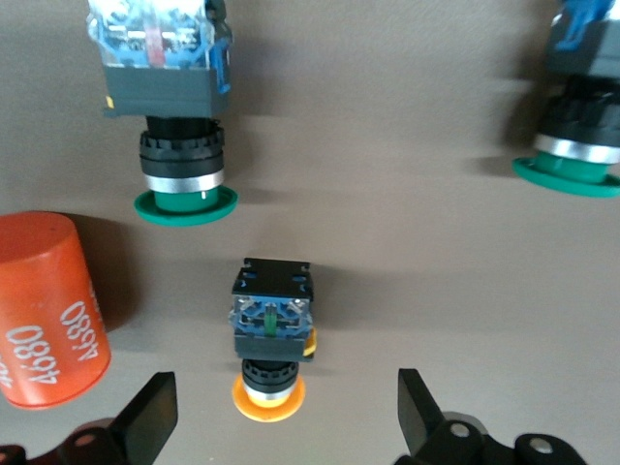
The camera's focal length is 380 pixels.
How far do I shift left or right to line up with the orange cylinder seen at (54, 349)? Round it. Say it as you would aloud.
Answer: left: ten centimetres
